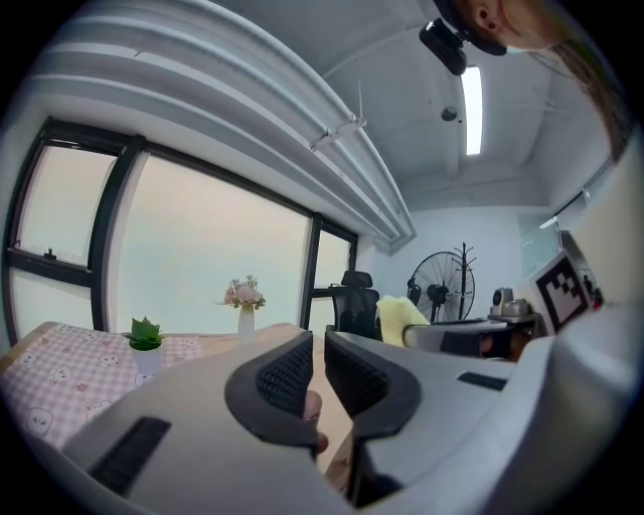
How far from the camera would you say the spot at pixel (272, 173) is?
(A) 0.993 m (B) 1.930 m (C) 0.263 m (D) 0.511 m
A

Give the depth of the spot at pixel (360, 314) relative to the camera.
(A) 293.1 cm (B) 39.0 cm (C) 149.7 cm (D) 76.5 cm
C

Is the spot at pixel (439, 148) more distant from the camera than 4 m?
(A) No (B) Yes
A

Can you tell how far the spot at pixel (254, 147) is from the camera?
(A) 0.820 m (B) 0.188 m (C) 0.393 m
A

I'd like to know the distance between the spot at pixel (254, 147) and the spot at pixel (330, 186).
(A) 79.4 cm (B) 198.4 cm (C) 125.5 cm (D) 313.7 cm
A

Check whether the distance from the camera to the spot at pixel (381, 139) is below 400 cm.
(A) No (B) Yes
B

